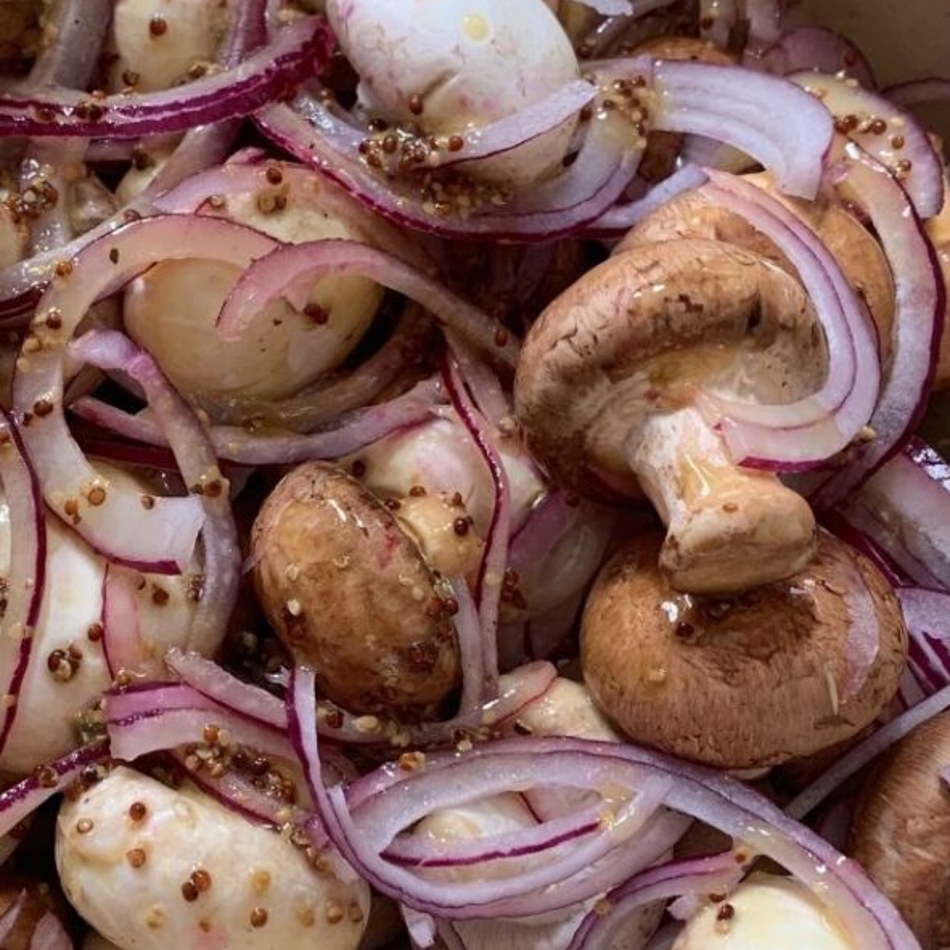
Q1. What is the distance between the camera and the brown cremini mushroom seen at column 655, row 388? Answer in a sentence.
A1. The brown cremini mushroom seen at column 655, row 388 has a depth from the camera of 0.308 m.

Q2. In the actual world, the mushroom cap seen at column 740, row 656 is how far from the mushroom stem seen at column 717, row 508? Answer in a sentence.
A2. The segment joining the mushroom cap seen at column 740, row 656 and the mushroom stem seen at column 717, row 508 has a length of 0.022 m.

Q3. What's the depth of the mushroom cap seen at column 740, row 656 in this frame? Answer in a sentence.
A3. The distance from the camera to the mushroom cap seen at column 740, row 656 is 0.307 m.

